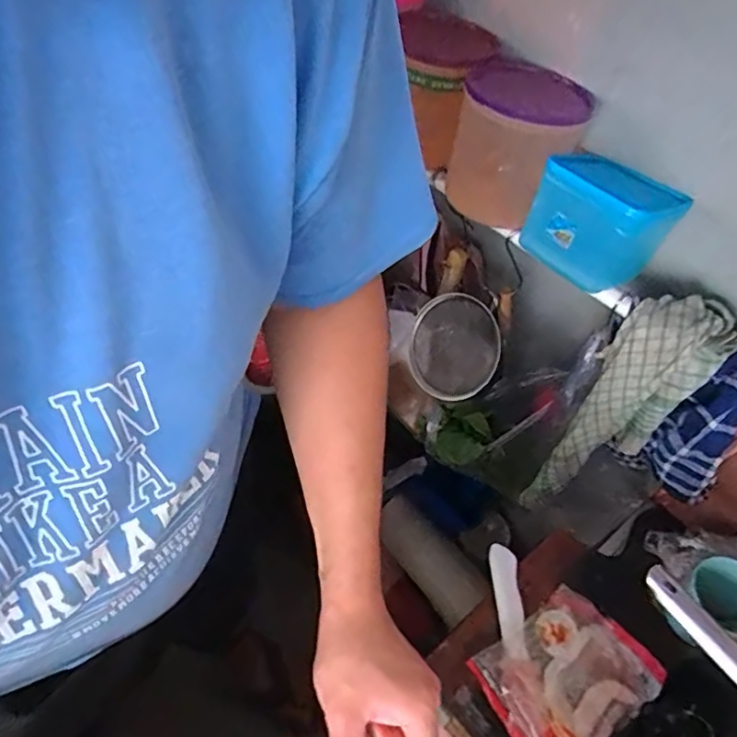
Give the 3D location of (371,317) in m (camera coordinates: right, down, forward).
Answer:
(0.002, -0.038, 0.425)

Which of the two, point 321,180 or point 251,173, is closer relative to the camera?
point 251,173

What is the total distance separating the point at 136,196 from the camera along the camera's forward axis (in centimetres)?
21.2

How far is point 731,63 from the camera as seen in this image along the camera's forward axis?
57.0cm

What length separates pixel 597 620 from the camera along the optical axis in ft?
1.914

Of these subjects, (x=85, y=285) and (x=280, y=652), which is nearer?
(x=85, y=285)

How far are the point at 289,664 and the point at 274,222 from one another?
112.5 cm

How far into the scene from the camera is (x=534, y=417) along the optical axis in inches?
30.43

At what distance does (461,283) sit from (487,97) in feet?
1.070

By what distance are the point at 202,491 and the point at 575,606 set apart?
1.415ft

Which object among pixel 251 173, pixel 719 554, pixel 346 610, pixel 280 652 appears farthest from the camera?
pixel 280 652

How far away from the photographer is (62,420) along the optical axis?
250 millimetres

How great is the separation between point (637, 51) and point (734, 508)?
56.3 centimetres

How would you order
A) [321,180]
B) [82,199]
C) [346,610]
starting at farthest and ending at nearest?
[346,610] > [321,180] > [82,199]

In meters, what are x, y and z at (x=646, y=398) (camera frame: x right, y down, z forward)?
(0.297, 0.032, 0.605)

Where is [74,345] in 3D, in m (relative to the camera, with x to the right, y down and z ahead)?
(-0.120, -0.010, 0.230)

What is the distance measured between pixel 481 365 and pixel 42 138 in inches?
26.56

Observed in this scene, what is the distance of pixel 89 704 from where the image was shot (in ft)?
2.341

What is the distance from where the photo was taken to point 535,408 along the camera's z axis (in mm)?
774

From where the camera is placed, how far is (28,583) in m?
0.291

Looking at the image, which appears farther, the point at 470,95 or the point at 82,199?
the point at 470,95

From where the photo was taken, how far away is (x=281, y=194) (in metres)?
0.266

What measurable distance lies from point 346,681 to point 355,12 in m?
0.384
